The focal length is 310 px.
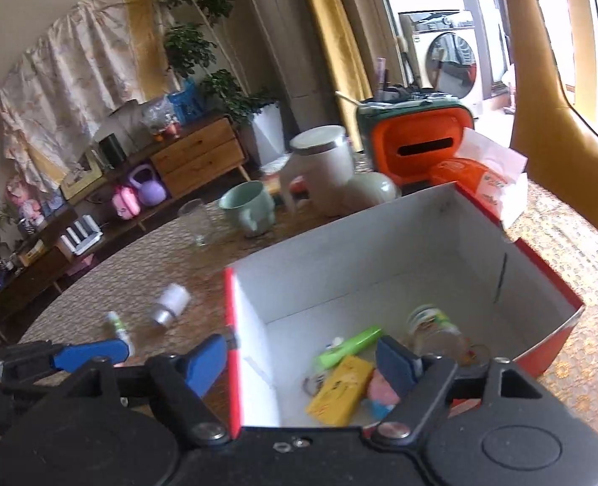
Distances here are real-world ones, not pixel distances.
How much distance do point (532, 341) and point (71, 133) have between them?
2245 mm

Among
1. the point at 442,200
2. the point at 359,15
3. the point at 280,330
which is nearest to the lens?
the point at 442,200

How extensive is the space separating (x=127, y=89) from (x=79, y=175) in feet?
2.22

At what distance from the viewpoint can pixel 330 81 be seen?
1.61 meters

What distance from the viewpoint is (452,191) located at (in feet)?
1.05

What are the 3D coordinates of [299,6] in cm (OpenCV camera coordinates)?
(-0.3, -129.7, 135.9)

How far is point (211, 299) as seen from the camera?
1.516 feet

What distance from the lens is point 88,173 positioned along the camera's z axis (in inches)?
68.05

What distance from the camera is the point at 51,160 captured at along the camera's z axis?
4.976ft

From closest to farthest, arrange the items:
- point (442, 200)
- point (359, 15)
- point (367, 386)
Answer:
1. point (367, 386)
2. point (442, 200)
3. point (359, 15)

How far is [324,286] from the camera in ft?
1.20

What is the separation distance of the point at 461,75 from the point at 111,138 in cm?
229.5

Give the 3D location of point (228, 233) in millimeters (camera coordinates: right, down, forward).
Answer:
(-136, -19, 596)

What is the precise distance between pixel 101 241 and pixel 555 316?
2.17 metres

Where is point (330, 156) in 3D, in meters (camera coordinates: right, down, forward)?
(0.046, -0.128, 0.450)

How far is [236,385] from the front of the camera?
0.21 m

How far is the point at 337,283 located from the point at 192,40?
1732 millimetres

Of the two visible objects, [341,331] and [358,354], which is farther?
[341,331]

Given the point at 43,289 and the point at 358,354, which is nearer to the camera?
the point at 358,354

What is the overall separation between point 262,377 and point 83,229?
2.05m

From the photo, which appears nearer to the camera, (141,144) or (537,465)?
(537,465)

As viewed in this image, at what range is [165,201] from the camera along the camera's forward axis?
1.78m

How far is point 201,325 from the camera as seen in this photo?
0.43 m
